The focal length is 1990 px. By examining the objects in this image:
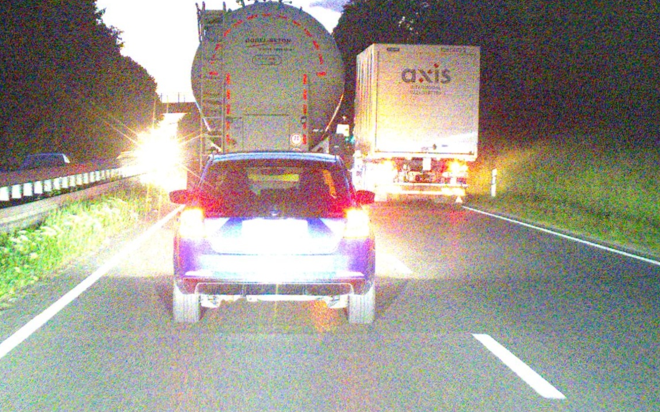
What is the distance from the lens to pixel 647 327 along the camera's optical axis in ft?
55.2

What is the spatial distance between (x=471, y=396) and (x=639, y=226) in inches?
964

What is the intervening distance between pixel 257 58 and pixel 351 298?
52.5 ft

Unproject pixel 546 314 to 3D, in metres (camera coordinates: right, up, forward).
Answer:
(1.96, -0.97, 18.17)

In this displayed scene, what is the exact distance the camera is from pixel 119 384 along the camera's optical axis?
12437 millimetres

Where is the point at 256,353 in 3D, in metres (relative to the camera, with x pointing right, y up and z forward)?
(-0.53, -1.06, 14.34)

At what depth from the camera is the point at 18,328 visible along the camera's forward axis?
52.7 ft

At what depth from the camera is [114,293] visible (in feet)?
64.9

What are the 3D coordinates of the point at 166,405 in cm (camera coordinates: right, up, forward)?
(-93, -114, 1140)

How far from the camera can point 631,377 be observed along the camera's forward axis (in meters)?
13.4

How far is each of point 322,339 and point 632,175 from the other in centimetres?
3410

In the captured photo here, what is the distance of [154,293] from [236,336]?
4.29 metres

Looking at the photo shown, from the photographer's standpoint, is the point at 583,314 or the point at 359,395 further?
the point at 583,314

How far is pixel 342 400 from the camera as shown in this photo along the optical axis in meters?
11.9

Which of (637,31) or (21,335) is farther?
(637,31)

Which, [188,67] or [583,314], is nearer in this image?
[583,314]

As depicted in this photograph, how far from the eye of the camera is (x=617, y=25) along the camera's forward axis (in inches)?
3119

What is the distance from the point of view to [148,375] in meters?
13.0

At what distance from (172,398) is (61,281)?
9.65 meters

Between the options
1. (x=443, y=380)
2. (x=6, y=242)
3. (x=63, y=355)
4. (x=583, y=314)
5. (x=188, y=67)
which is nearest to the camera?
(x=443, y=380)

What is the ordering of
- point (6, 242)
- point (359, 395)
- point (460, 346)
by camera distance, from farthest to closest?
point (6, 242)
point (460, 346)
point (359, 395)

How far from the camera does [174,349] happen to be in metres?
14.6

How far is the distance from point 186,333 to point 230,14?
1659 cm
